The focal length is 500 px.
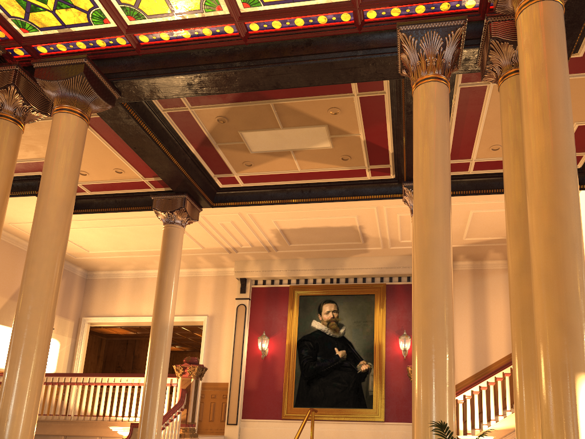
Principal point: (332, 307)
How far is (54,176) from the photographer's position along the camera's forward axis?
5211mm

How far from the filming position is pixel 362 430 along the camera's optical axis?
1198cm

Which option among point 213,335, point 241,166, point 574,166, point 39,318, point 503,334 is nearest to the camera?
point 574,166

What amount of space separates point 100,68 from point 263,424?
8.81 metres

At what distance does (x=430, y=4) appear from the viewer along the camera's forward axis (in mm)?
4940

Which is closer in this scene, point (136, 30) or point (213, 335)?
point (136, 30)

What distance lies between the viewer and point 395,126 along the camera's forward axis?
687 cm

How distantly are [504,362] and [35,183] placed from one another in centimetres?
1061

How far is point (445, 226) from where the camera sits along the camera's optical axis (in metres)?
4.44

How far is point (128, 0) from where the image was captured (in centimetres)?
498

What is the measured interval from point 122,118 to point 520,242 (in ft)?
17.1

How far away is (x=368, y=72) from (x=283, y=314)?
8183mm

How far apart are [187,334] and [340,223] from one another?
7253 millimetres

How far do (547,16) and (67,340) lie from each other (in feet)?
44.7

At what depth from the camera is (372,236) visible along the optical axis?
11293 millimetres

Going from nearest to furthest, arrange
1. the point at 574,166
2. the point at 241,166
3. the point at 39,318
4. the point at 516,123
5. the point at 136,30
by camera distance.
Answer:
1. the point at 574,166
2. the point at 516,123
3. the point at 39,318
4. the point at 136,30
5. the point at 241,166

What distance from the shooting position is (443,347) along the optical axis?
13.7ft

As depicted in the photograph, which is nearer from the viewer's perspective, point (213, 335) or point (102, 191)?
point (102, 191)

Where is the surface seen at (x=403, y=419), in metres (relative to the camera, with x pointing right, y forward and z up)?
(1.75, 11.91, -2.68)

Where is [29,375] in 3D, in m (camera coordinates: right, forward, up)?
(-2.89, 4.77, -0.65)

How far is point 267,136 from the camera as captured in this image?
7.29 metres

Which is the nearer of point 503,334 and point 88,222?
point 88,222

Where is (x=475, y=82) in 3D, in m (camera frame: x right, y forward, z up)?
(1.71, 6.04, 2.74)
